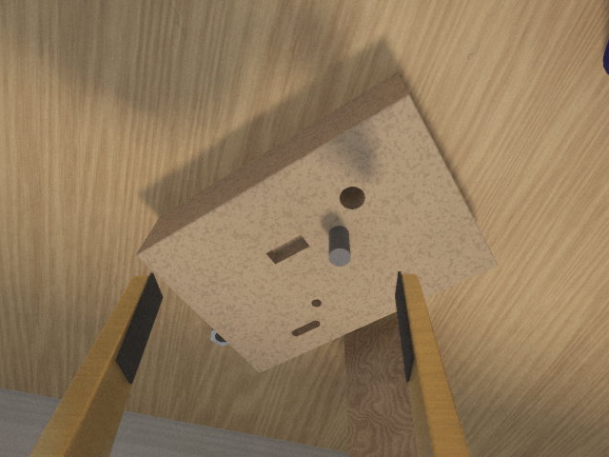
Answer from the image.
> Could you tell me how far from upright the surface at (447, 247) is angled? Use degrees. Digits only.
90
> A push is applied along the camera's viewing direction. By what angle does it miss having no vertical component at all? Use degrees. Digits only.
58
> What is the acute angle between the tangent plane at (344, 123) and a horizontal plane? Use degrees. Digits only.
90
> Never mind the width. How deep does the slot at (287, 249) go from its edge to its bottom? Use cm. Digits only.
0.6
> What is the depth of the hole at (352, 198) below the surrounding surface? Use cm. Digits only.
1.5
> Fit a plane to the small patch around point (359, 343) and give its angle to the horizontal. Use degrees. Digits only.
90
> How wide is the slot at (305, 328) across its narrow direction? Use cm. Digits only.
0.4
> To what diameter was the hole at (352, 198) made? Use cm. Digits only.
1.0
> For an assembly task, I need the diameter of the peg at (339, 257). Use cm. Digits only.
0.9
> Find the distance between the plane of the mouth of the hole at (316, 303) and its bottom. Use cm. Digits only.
0.4
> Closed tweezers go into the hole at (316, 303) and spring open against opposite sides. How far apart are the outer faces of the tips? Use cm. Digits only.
0.5
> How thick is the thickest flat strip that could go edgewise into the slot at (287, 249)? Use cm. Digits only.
0.7
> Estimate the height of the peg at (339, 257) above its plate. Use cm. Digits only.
1.6
